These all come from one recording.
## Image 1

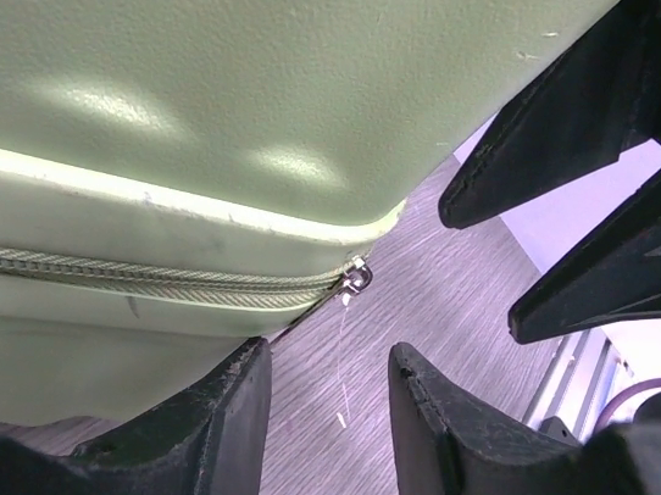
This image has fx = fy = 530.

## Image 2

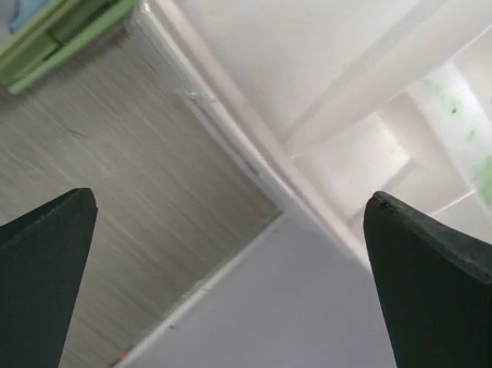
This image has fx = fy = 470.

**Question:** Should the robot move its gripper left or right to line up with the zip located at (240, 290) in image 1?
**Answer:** left

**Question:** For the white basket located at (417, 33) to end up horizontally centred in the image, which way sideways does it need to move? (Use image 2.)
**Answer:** left

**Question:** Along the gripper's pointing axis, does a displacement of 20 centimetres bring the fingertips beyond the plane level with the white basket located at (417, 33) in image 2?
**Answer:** yes

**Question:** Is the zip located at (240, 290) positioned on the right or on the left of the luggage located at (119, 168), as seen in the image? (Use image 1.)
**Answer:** right

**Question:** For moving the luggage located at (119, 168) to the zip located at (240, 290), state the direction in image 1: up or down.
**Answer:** down

